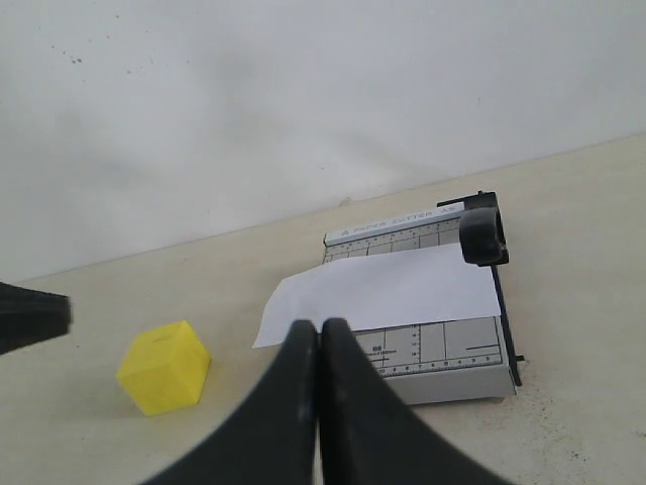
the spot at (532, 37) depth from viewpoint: 563 mm.
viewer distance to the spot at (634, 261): 436 mm.
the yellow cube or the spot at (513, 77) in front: The yellow cube.
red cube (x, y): Not in frame.
